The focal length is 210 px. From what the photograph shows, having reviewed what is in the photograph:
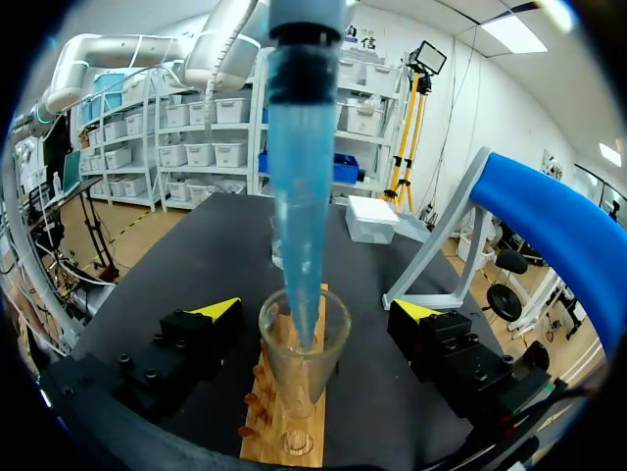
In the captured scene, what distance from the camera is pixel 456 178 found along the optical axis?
2173mm

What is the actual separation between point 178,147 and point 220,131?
0.530 meters

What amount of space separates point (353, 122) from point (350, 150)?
25.68 inches

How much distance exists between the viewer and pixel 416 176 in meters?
2.191

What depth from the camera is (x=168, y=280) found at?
0.284 m

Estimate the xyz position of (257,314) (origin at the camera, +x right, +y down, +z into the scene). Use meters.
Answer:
(-0.087, 0.121, 0.269)

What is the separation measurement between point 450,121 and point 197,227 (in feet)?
8.639

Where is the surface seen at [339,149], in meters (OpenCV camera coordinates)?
(0.233, -0.863, 2.114)

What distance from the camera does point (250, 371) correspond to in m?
0.192

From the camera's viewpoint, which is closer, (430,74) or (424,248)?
(424,248)

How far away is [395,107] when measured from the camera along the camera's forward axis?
5.374ft

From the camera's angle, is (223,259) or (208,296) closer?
(208,296)

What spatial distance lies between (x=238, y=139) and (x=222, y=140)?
0.200m

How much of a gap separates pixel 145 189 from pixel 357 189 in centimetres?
283.9

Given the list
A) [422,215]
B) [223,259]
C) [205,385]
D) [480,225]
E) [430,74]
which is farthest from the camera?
[422,215]

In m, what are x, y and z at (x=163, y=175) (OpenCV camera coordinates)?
(-1.803, -0.633, 1.852)

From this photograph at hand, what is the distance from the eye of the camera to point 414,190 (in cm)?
228.0

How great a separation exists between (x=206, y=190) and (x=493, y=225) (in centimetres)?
343.0

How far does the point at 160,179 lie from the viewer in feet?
5.784

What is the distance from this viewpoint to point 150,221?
5.730 feet

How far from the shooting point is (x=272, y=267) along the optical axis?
1.192 feet

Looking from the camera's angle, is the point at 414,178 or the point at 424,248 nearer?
the point at 424,248

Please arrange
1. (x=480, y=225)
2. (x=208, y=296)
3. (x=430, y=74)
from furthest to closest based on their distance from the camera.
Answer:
(x=430, y=74)
(x=208, y=296)
(x=480, y=225)
